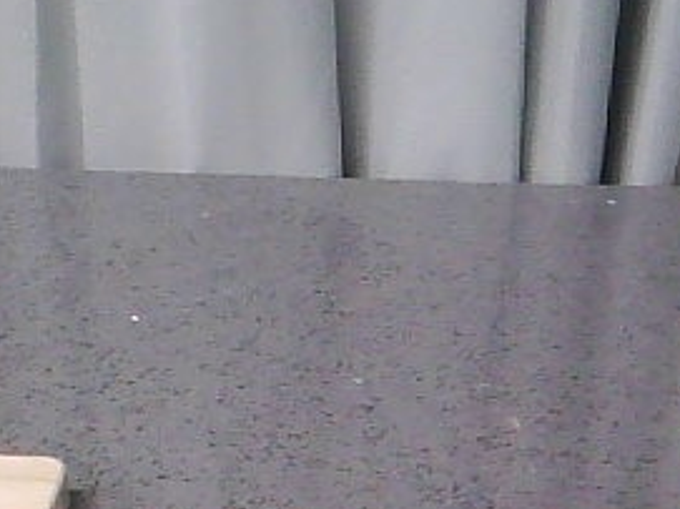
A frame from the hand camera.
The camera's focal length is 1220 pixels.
Is point (146, 1) more in the foreground than point (111, 417)?
no
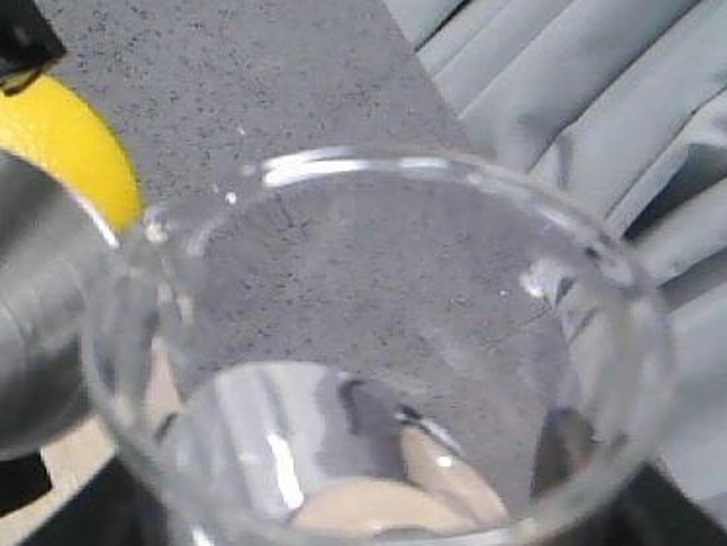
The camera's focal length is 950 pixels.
Is point (129, 197) more in the foreground than point (718, 385)?
yes
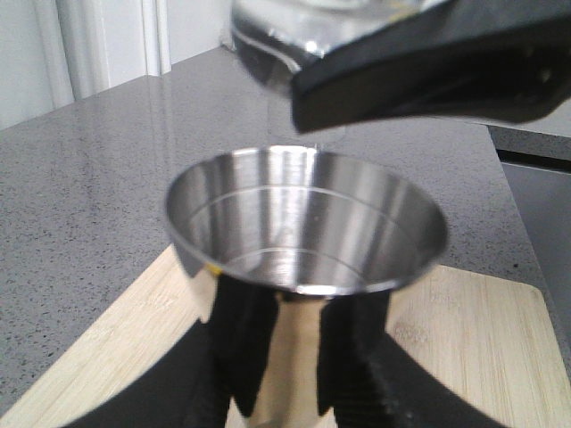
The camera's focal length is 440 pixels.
Is point (490, 344) more in the foreground than point (190, 135)?
yes
